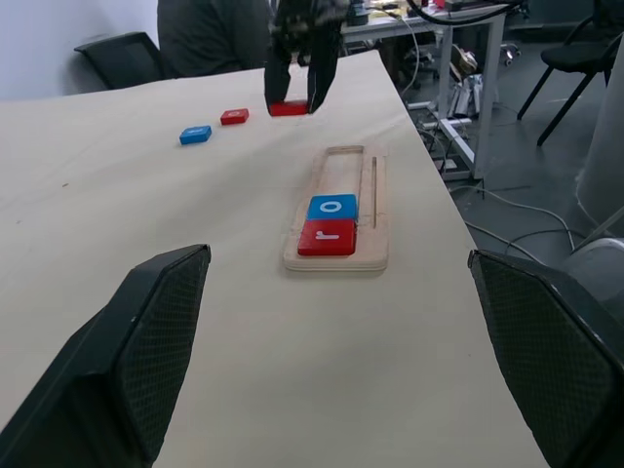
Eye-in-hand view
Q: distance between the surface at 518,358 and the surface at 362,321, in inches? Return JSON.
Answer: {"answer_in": 4.2}
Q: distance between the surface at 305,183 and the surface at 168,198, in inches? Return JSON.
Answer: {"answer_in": 4.6}
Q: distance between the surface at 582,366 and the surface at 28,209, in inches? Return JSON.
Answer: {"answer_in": 16.4}
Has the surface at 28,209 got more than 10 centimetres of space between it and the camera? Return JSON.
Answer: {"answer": true}
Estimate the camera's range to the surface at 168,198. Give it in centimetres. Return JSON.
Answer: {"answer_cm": 31.9}
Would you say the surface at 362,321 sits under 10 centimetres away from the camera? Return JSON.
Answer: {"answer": false}
